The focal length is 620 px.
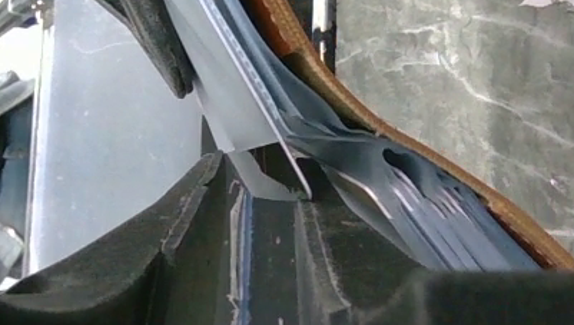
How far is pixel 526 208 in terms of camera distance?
0.22m

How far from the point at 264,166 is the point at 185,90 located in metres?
0.03

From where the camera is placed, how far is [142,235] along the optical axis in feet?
0.32

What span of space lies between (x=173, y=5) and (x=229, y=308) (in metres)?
0.26

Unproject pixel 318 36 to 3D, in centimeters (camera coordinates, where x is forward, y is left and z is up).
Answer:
(31.0, -1.6, 6.4)

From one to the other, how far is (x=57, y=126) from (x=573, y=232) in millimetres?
578

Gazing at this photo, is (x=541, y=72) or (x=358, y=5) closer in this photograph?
(x=541, y=72)

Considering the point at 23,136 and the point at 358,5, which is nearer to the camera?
the point at 358,5

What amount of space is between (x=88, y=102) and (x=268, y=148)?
0.51 m

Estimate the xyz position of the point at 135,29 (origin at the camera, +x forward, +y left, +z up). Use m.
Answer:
(0.155, 0.039, 0.034)

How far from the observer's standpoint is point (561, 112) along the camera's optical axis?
206mm

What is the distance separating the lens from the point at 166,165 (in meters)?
0.44

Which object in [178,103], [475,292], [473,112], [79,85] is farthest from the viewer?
[79,85]

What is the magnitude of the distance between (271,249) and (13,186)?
0.81m

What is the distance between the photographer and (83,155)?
595 millimetres

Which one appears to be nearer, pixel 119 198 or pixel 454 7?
pixel 454 7

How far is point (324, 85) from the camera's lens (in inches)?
4.88

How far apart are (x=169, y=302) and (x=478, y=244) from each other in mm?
67

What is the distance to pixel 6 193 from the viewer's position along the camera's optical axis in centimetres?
103.4

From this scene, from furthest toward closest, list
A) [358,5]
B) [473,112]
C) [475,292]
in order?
[358,5] → [473,112] → [475,292]

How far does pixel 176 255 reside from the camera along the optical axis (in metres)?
0.09

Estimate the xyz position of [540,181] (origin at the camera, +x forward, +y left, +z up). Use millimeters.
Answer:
(212, -85, -6)

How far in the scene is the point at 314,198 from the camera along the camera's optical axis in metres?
0.11
